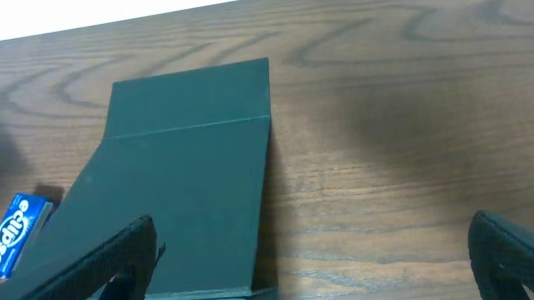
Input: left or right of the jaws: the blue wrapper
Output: Left, I think.
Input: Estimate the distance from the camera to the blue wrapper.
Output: Estimated at 327 millimeters.
